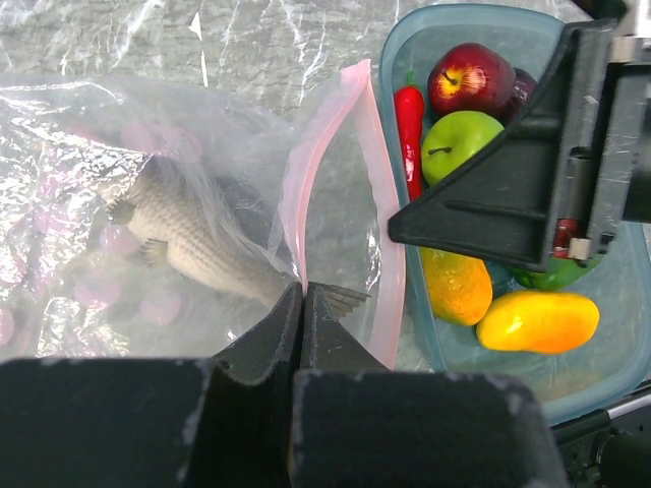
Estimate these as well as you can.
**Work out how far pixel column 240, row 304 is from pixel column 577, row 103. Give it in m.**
0.270 metres

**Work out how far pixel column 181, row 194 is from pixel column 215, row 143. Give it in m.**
0.055 metres

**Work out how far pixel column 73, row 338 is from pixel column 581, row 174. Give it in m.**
0.339 metres

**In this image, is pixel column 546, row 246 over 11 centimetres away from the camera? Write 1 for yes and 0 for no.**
1

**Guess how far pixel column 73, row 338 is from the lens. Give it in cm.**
29.6 centimetres

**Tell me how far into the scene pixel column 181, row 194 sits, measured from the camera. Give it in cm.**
32.7 centimetres

